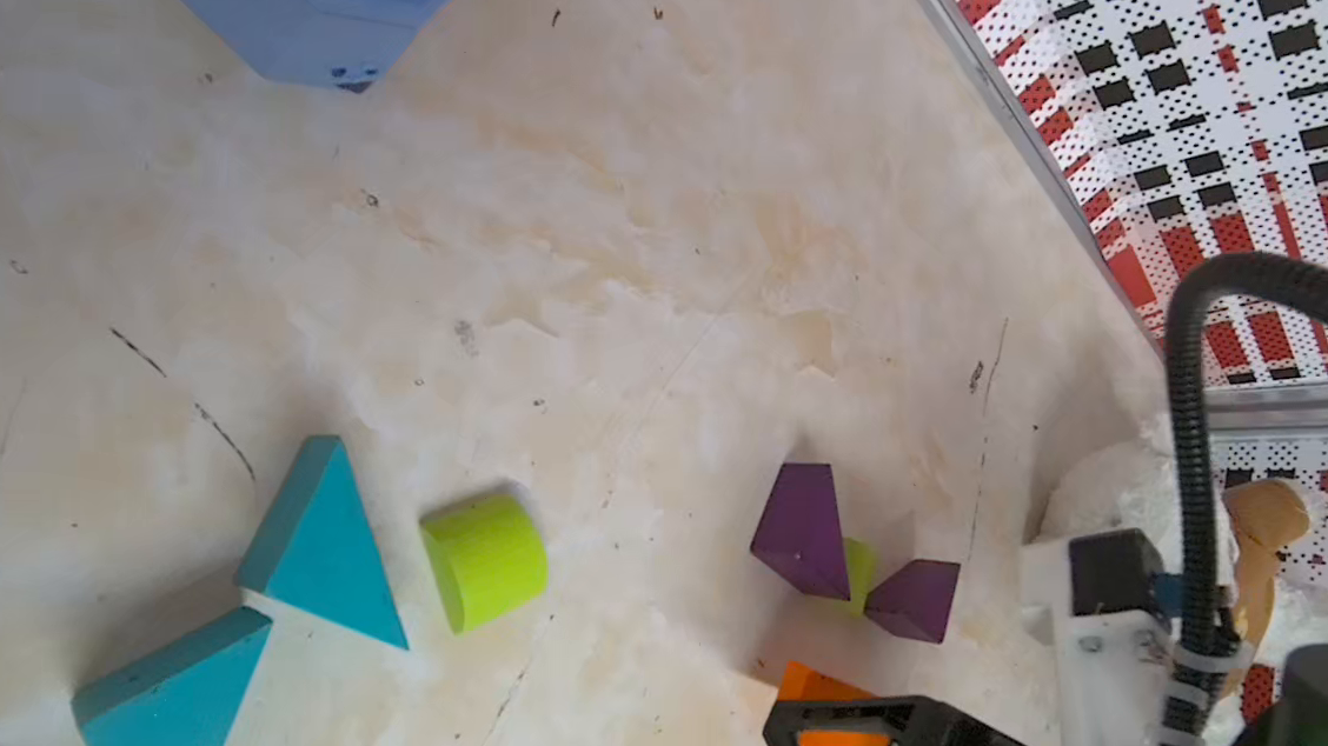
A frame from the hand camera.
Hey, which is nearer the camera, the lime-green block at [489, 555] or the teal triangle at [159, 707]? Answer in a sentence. I'd say the teal triangle.
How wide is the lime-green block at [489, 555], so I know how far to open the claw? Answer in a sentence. My estimate is 3.4 centimeters.
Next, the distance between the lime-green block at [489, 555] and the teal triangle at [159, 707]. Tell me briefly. Around 9.0 centimeters.
